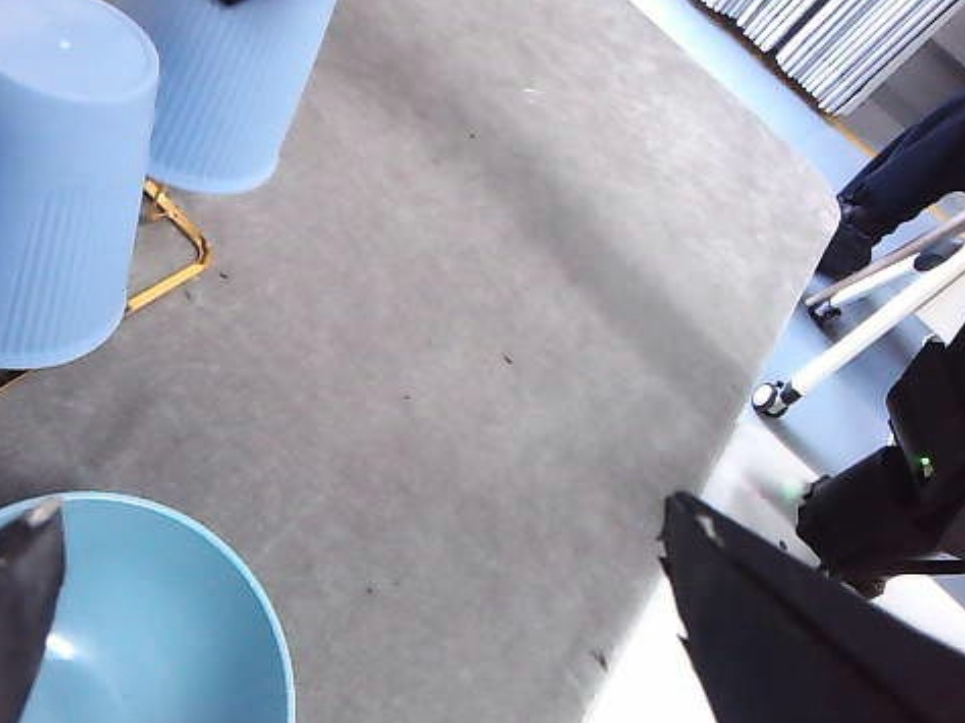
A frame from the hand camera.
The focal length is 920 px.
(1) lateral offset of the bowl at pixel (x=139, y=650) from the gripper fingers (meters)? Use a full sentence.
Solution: Compared with the fingertips, the bowl at pixel (x=139, y=650) sits off to the side by 0.077 meters to the left.
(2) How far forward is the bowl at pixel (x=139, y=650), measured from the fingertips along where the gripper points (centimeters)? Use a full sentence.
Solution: In the gripper's forward direction, the gap from the tips to the bowl at pixel (x=139, y=650) measures 14.8 centimeters.
